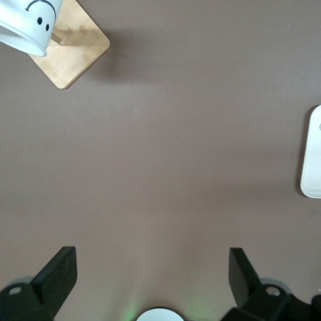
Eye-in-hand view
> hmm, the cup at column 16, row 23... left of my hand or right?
Left.
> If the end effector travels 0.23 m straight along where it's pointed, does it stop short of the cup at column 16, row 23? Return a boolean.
False
